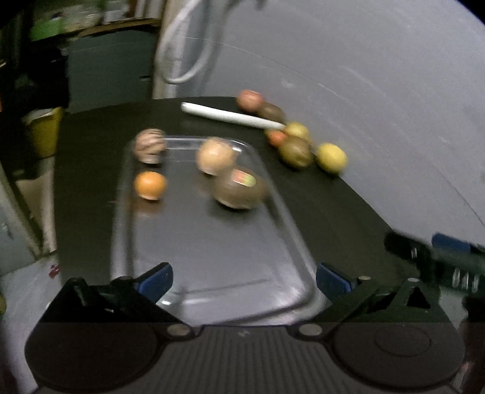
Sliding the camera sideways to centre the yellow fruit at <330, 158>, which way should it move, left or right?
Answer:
right
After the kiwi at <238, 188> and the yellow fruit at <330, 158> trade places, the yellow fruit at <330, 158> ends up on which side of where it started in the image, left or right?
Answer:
left
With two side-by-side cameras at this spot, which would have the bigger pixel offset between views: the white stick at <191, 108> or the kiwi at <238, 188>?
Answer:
the kiwi
